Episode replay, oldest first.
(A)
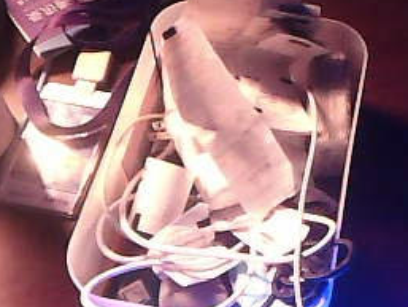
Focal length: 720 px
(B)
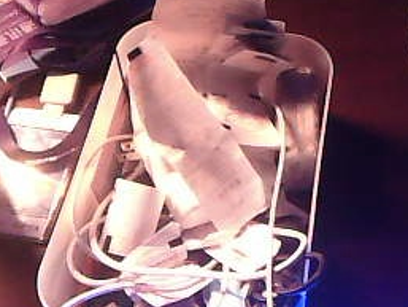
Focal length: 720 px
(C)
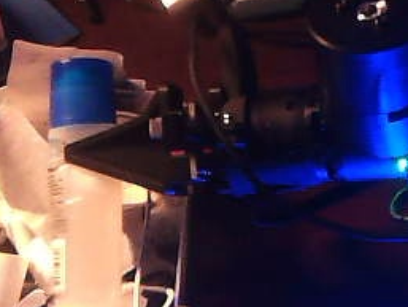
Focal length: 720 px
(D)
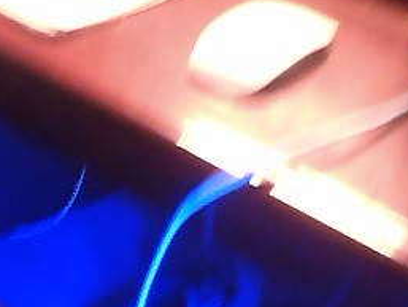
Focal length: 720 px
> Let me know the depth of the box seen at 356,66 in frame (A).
47.8cm, roughly.
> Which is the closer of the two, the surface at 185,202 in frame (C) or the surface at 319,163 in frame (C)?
The surface at 319,163 in frame (C) sits closer.
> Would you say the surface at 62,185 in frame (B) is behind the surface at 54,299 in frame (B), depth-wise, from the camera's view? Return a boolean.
true
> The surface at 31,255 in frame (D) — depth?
I'd estimate 139.1cm.
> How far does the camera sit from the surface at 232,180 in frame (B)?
It's 45.0cm away.
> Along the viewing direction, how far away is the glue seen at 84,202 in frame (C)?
Maybe 43.8cm.
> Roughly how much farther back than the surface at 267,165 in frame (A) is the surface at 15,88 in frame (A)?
13.5cm farther.
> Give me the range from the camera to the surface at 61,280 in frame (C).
Its depth is about 44.7cm.
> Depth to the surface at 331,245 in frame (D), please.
I'd say 34.4cm.
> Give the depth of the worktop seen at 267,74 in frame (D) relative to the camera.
It's 42.4cm away.
